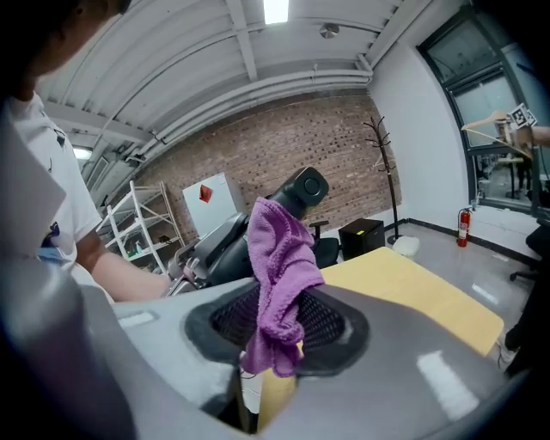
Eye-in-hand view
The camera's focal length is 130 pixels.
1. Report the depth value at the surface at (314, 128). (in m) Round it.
1.7 m
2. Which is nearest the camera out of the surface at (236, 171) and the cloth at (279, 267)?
the cloth at (279, 267)
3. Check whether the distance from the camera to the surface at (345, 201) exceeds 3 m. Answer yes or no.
no
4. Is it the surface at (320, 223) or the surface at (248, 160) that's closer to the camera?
the surface at (320, 223)
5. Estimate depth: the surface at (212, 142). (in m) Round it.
1.7 m
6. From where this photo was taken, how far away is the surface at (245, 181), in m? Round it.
1.8 m
